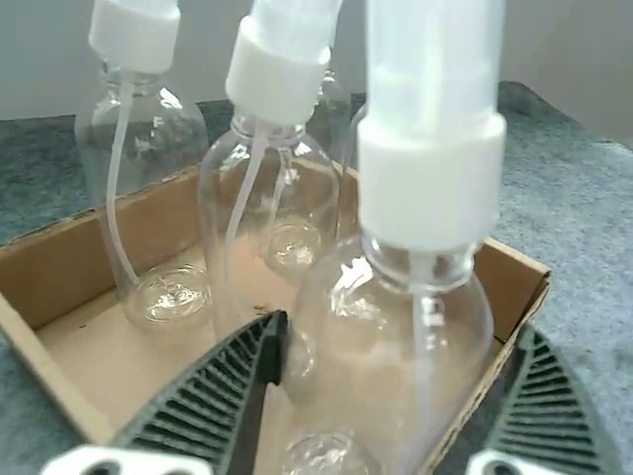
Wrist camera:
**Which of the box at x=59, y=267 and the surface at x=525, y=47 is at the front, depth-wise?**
box at x=59, y=267

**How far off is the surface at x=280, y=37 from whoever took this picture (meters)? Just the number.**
0.097

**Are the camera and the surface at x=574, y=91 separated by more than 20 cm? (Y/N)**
Y

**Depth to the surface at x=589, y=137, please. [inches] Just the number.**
15.2

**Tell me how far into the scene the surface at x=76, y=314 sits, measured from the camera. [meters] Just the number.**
0.190

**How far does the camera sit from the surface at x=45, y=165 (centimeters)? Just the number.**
27.8

